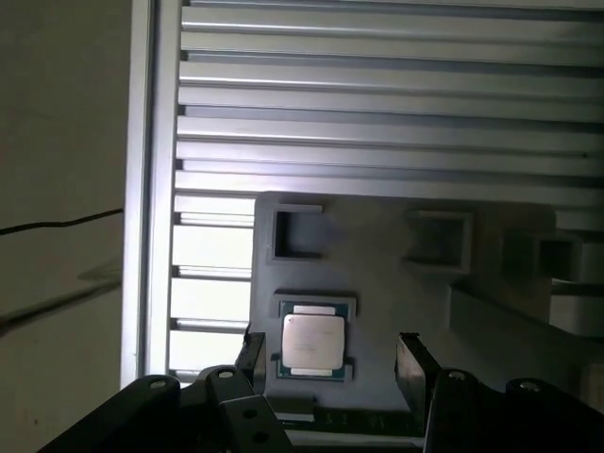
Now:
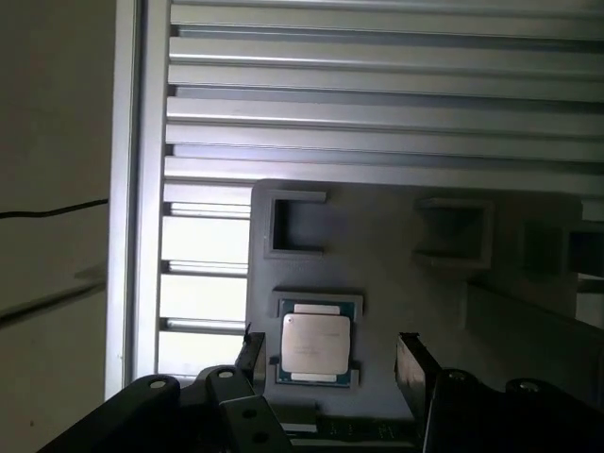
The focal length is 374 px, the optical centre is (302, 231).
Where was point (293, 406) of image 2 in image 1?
[292, 398]
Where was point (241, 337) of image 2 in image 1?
[242, 336]
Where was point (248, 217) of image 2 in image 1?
[252, 226]
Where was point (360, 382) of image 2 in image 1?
[354, 376]
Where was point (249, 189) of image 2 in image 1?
[253, 200]
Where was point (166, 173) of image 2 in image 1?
[176, 185]
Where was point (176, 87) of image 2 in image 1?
[186, 107]
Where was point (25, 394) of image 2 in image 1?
[29, 393]
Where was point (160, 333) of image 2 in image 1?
[171, 332]
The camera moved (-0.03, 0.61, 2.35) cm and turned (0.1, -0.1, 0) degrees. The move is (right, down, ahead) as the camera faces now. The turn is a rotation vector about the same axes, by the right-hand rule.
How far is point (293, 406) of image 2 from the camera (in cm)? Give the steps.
Same point in image 1: (292, 398)
Lens distortion: small
Without the rotation = (292, 398) rotated by (-0.1, 0.1, 0) degrees = (293, 399)
Parallax in y = 399 - 406 = -7 px, too small to triangulate
Depth ≈ 24.5 cm
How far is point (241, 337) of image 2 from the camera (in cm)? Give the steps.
Same point in image 1: (242, 336)
Lens distortion: small
Without the rotation = (242, 336) rotated by (-0.1, 0.1, 0) degrees = (243, 337)
Parallax in x = 243 - 241 = 2 px, too small to triangulate
Depth ≈ 25.4 cm
